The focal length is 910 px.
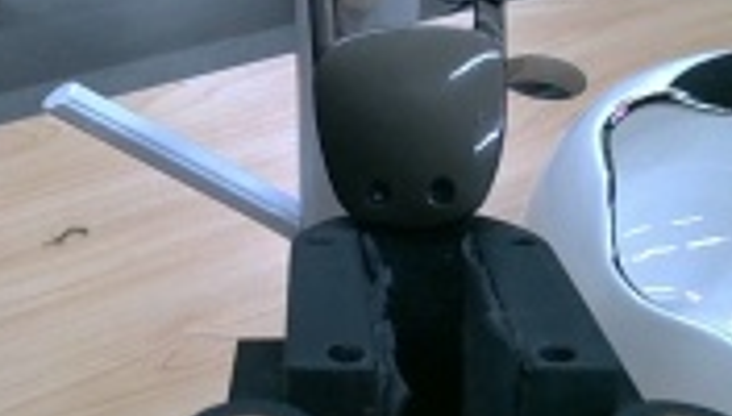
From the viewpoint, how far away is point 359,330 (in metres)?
0.085

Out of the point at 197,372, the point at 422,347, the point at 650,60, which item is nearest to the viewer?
the point at 422,347

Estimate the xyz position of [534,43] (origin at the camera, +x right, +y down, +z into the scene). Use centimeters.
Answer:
(9.8, -9.6, 53.9)

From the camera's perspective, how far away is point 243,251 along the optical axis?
37.4cm

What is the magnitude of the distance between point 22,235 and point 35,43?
1526 millimetres

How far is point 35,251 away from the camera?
367 mm

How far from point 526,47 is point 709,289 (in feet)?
0.804

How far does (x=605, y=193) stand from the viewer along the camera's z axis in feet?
0.814

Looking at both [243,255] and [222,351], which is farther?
[243,255]

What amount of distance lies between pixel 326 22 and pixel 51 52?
69.94 inches

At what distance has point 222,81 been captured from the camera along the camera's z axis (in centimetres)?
48.8

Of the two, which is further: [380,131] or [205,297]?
[205,297]

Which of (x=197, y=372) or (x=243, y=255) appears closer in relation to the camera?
(x=197, y=372)

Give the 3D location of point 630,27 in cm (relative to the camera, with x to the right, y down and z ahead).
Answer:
(16.0, -11.0, 56.4)

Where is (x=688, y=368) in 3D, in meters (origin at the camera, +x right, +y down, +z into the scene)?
(0.082, 0.041, 0.233)

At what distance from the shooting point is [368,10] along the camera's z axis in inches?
4.49

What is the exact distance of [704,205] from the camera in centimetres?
32.3

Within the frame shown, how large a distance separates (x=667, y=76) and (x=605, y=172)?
4.1 cm

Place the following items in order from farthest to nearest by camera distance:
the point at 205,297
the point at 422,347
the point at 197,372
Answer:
the point at 205,297
the point at 197,372
the point at 422,347

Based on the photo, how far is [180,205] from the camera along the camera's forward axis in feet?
1.303

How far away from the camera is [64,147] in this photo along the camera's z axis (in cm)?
42.7

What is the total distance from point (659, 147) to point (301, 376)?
24.9 centimetres

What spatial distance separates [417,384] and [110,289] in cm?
26.6
